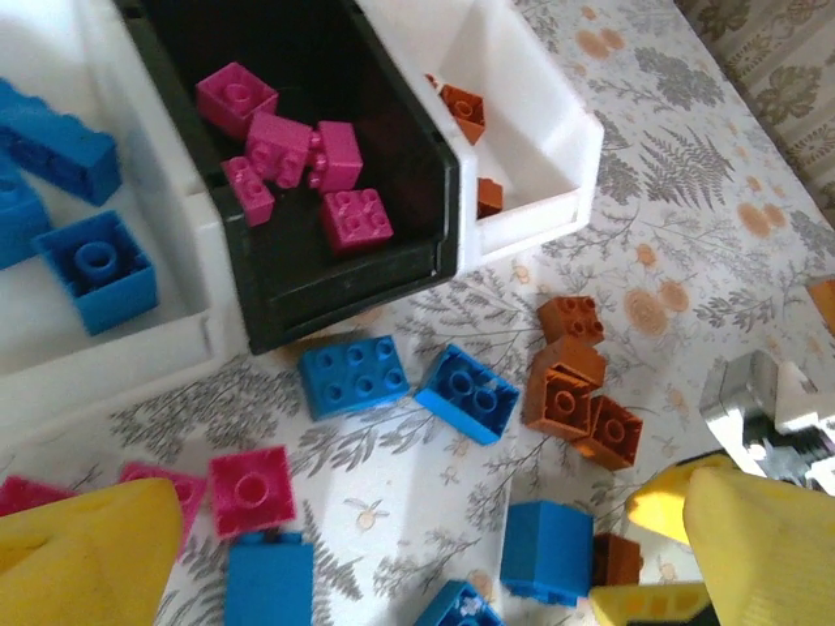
In the gripper's forward direction, the gap from the tips to the magenta brick measures 8.7 cm.
The side offset from the fingertips to the magenta brick works out to 7.3 cm to the left.
